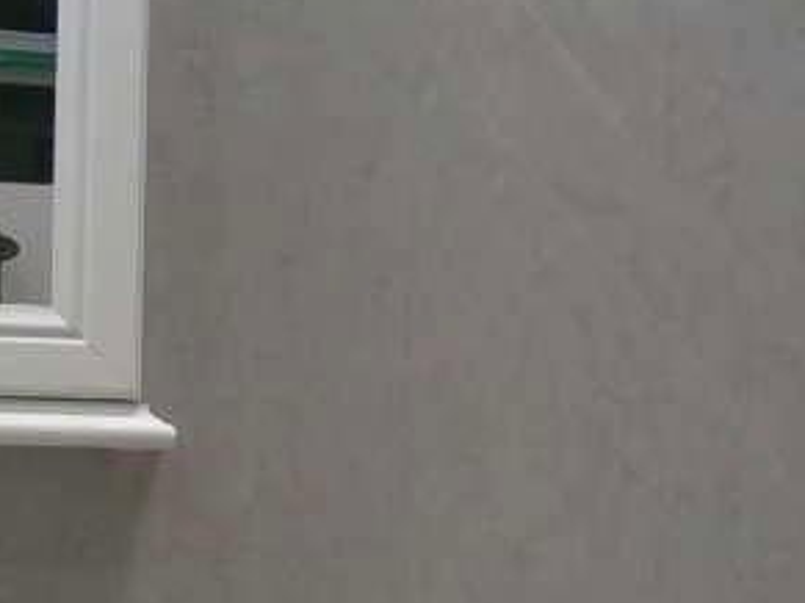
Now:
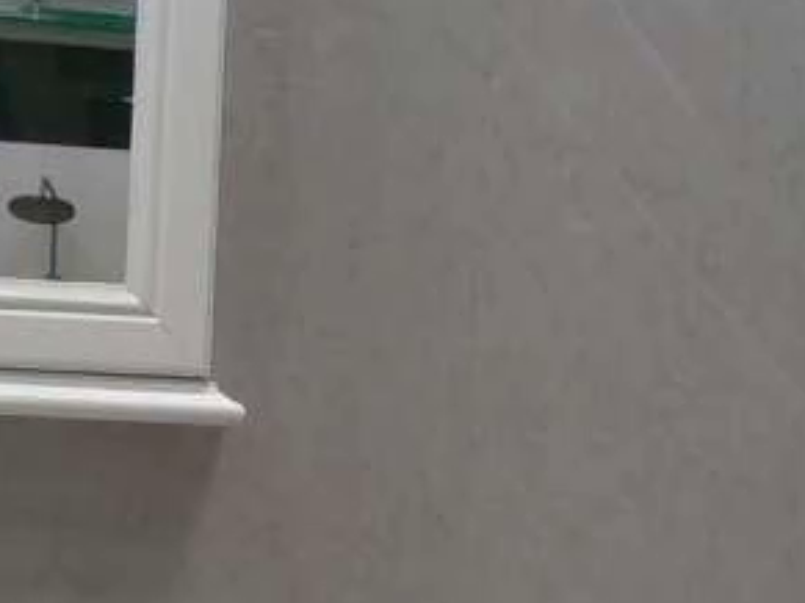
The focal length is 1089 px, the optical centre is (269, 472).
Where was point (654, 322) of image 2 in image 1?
[591, 336]
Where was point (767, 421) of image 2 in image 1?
[707, 433]
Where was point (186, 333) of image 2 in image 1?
[117, 355]
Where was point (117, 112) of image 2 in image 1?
[50, 143]
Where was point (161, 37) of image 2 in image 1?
[82, 60]
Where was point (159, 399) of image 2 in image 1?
[88, 422]
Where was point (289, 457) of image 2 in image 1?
[228, 481]
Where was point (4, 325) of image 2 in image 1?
out of view
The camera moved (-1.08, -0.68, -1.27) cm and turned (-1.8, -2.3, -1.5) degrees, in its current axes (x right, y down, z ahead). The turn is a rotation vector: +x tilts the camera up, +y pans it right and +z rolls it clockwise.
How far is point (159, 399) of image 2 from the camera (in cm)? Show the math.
In image 1: (88, 422)
Lens distortion: small
Without the rotation = (88, 422) rotated by (1.8, 2.3, 1.5) degrees = (134, 384)
Shift in x = 134 - 159 = -25 px
Pixels from centre = 134 - 269 = -135 px
Depth = (focal length * move right - pixels from centre * move ahead) / shift = (1089 * (-1.08) - (-135) * (-1.27)) / (-25) = (-1176.12 - 171.45) / (-25) = -1347.57 / (-25) = 53.9 cm
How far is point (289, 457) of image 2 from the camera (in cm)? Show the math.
In image 1: (228, 481)
Lens distortion: small
Without the rotation = (228, 481) rotated by (1.8, 2.3, 1.5) degrees = (272, 446)
Shift in x = 272 - 289 = -17 px
Pixels from centre = 272 - 269 = 3 px
Depth = (focal length * move right - pixels from centre * move ahead) / shift = (1089 * (-1.08) - 3 * (-1.27)) / (-17) = (-1176.12 - (-3.81)) / (-17) = -1172.31 / (-17) = 69.0 cm
